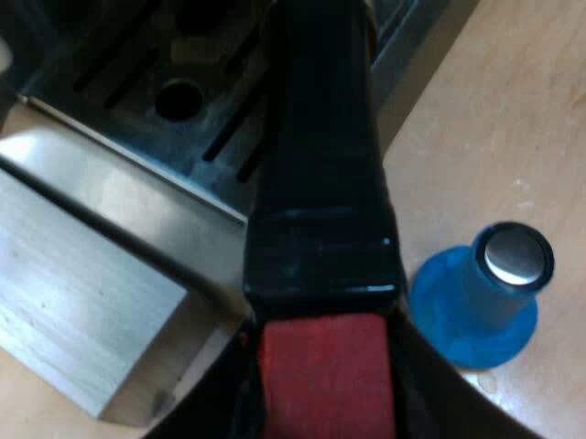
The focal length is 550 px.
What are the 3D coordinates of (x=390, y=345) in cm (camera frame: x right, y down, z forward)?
(1.6, 2.0, 9.8)

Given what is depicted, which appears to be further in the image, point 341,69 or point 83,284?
point 83,284

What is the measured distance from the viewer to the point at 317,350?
0.283 feet

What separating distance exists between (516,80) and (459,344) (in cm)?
14.2

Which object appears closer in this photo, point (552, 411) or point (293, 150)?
point (293, 150)

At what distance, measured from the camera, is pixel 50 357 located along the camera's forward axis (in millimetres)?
187

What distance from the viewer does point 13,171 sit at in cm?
21.8

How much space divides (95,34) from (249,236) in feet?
0.587

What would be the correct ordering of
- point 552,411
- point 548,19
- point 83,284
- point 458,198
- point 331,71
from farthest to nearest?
point 548,19
point 458,198
point 552,411
point 83,284
point 331,71

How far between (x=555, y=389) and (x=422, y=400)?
0.168 metres

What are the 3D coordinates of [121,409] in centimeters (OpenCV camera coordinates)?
(-6.2, 6.1, 19.3)

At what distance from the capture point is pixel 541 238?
0.573 feet

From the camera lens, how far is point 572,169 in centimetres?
25.8

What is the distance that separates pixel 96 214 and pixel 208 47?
81mm

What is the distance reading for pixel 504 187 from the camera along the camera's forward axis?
257mm

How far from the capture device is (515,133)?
0.267m

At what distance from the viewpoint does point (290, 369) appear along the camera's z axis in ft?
0.280

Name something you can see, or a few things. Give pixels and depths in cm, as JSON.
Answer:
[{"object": "round steel metal holder", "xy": [515, 255], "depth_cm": 17.3}, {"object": "silver espresso machine", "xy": [175, 137], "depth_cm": 21.1}, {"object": "blue tamper", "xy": [486, 292], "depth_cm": 17.8}, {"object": "pale wooden table", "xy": [495, 110], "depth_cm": 27.3}]
